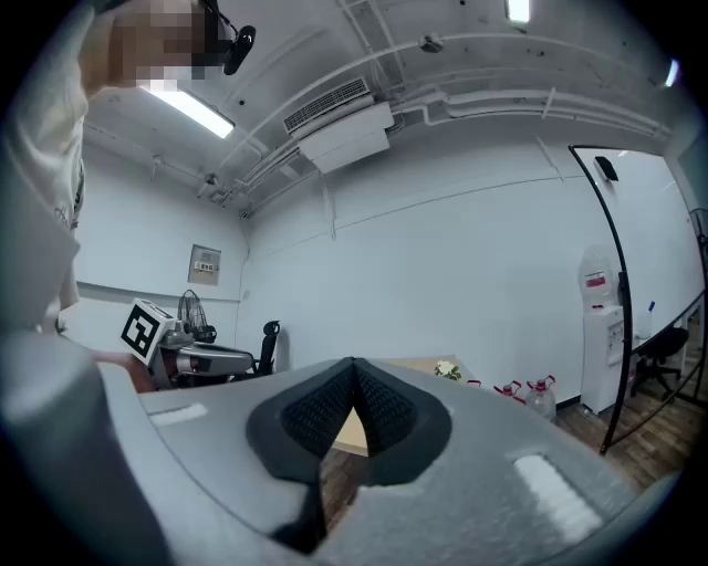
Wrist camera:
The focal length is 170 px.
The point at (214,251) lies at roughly 2.04 metres from the camera.
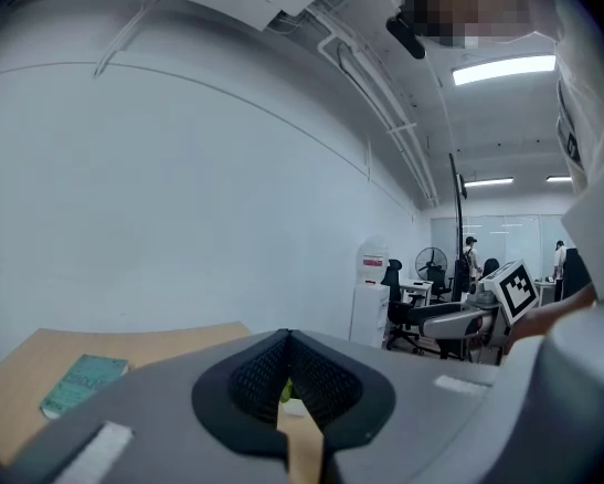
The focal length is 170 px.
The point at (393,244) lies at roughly 2.50 metres from the camera.
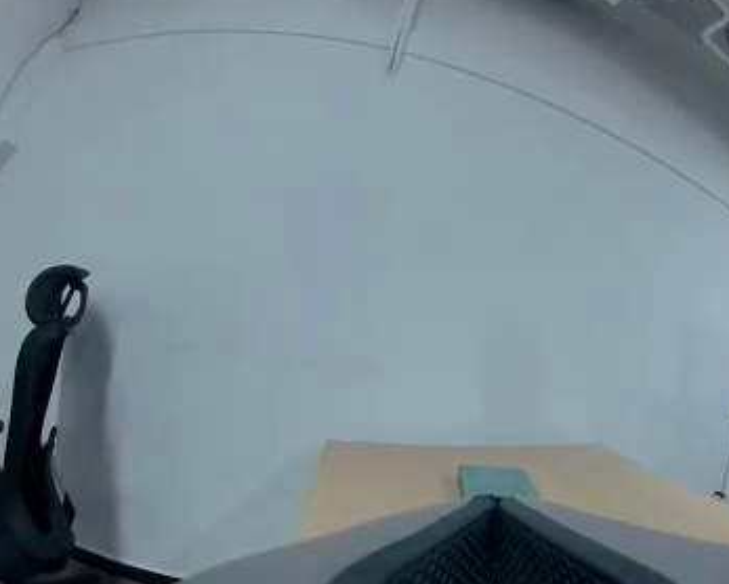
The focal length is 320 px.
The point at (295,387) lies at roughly 0.98 metres from the camera.
